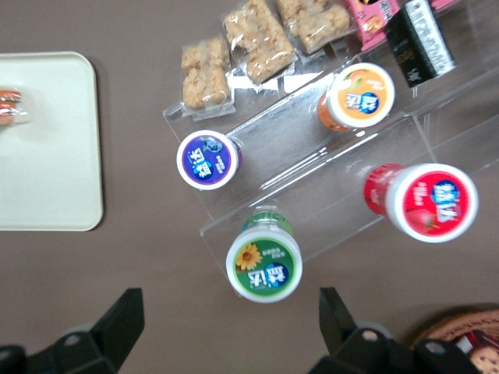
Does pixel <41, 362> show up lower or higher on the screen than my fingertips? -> lower
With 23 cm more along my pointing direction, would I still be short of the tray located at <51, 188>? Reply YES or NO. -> YES
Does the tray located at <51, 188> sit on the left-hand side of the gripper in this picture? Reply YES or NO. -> YES
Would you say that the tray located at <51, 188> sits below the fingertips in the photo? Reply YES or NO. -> NO
